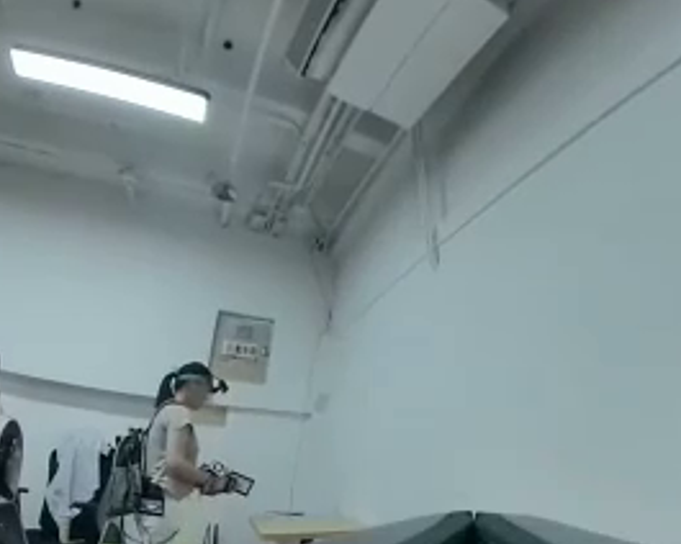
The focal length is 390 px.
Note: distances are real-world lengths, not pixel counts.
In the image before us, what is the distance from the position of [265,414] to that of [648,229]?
303.5cm

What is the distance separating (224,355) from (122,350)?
0.798 meters

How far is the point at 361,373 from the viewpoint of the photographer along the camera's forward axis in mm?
2552

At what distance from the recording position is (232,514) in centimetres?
277.1

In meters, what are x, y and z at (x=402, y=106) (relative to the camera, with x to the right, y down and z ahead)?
(0.303, -0.926, 2.110)

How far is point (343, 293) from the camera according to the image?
3.374m

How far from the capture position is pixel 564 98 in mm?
1355

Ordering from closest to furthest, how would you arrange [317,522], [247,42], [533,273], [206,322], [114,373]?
[533,273] < [317,522] < [247,42] < [114,373] < [206,322]

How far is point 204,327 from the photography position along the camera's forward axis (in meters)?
3.281

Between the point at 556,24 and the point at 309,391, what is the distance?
3.134m

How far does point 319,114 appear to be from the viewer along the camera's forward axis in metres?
2.605

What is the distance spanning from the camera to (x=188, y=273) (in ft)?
11.156

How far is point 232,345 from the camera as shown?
10.814 feet

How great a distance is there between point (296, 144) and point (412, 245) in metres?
1.432

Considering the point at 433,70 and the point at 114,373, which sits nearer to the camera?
the point at 433,70

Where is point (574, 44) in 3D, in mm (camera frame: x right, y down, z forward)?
(926, -1036, 1378)

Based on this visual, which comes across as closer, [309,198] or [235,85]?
[235,85]

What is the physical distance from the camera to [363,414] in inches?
92.76

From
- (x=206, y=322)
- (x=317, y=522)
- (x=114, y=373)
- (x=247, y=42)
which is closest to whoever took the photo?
(x=317, y=522)

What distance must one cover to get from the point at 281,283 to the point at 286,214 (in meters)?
0.615

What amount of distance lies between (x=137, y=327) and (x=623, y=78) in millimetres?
3445

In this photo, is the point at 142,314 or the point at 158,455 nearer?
the point at 158,455

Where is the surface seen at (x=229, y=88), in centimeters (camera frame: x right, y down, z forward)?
(-77.4, -121.5, 262.4)
